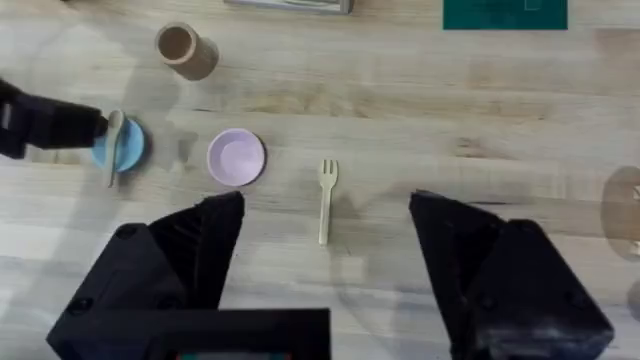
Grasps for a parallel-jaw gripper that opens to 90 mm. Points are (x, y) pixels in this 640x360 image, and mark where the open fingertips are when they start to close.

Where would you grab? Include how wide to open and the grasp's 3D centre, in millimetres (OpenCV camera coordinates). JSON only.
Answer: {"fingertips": [[166, 74], [206, 32]], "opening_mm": 78, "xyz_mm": [-188, -166, 498]}

